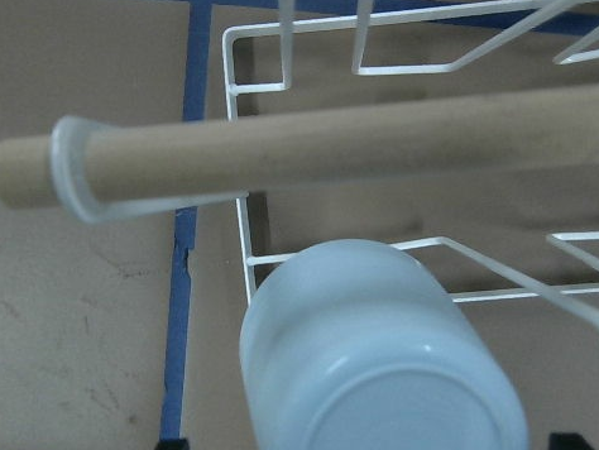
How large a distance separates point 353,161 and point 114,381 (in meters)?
0.24

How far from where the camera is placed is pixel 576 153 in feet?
0.32

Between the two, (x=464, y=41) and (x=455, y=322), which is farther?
(x=464, y=41)

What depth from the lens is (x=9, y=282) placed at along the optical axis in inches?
11.68

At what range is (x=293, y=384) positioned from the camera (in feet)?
0.40

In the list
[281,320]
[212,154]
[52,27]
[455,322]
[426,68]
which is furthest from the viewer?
[52,27]

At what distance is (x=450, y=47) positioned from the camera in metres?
0.27

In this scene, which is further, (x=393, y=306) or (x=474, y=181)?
(x=474, y=181)

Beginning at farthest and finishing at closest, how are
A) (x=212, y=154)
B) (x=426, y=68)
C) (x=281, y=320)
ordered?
(x=426, y=68), (x=281, y=320), (x=212, y=154)

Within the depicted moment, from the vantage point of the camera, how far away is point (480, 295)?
0.27m

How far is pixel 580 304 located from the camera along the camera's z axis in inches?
10.55

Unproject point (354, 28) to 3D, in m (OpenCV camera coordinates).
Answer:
(0.025, -0.091, 0.270)

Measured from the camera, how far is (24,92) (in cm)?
28.9

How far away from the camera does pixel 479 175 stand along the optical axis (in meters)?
0.27

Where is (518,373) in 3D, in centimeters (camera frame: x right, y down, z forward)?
(10.5, 7.1, 27.4)

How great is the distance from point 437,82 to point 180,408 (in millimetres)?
201

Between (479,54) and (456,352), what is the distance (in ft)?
0.52

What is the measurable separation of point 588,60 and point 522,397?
0.16 meters

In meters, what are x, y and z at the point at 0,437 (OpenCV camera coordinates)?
(-0.152, 0.109, 0.302)

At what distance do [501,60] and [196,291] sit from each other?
18.0cm

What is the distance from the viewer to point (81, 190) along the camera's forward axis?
10.5 cm

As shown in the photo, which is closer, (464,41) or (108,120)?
(464,41)

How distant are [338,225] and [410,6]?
0.11 meters
